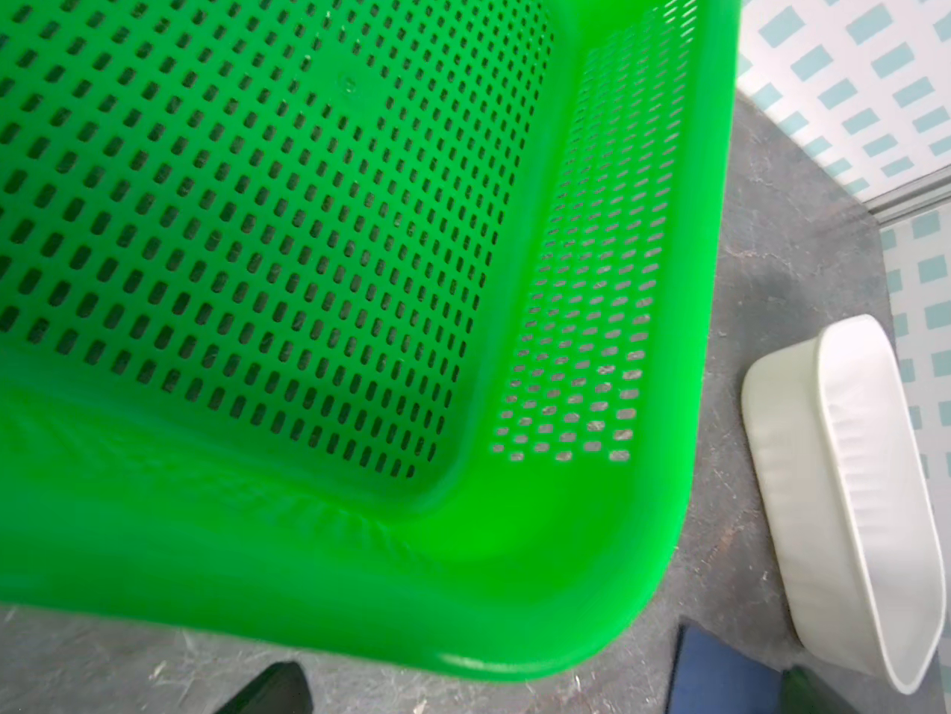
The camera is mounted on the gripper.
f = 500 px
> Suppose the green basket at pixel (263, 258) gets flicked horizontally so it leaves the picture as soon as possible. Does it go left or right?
left
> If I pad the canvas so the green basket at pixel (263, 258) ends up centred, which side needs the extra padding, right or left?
left
